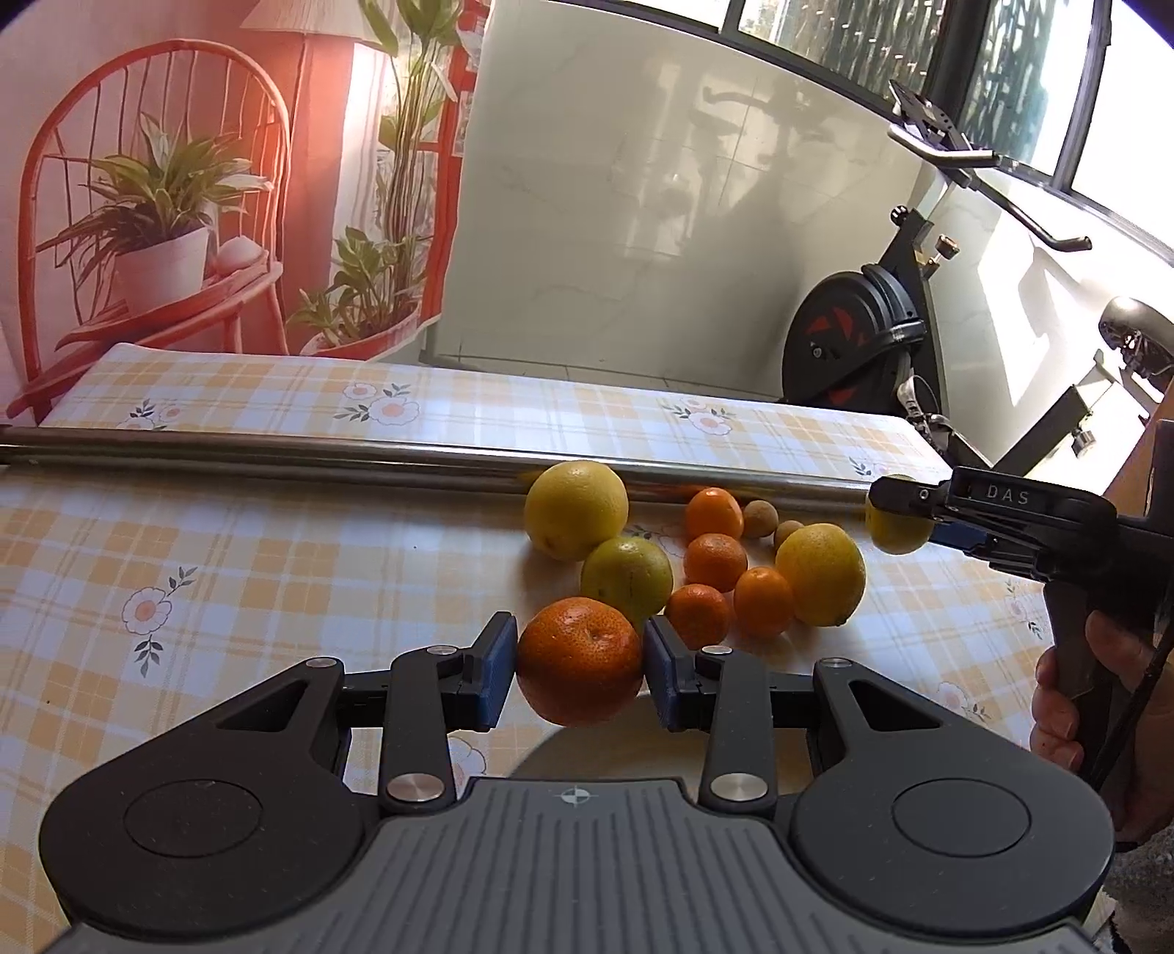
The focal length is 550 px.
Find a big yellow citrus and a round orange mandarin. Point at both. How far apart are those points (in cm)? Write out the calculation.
Big yellow citrus: at (578, 508), depth ≈ 28.6 cm
Round orange mandarin: at (580, 650), depth ≈ 12.7 cm
Gap in the image plane ≈ 3.0 cm
Depth gap = 28.6 - 12.7 = 15.9 cm
Distance = sqrt(gap in the image plane^2 + depth gap^2) = sqrt(3.0^2 + 15.9^2) = 16.2 cm
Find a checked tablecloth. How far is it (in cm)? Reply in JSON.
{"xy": [294, 573], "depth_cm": 26.4}
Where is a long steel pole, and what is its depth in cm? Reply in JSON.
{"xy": [294, 459], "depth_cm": 30.2}
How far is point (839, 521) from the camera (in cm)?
39.9
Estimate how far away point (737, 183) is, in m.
1.23
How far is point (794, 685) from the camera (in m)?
0.09
